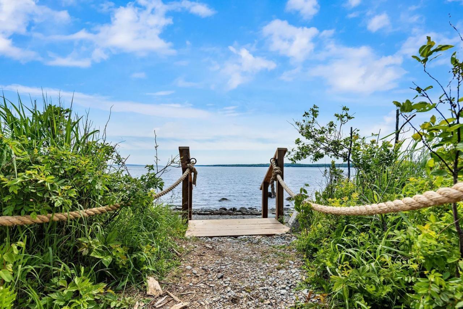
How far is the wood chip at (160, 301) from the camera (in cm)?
263.3
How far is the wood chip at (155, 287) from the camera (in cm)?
278.7
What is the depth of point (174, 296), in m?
2.742
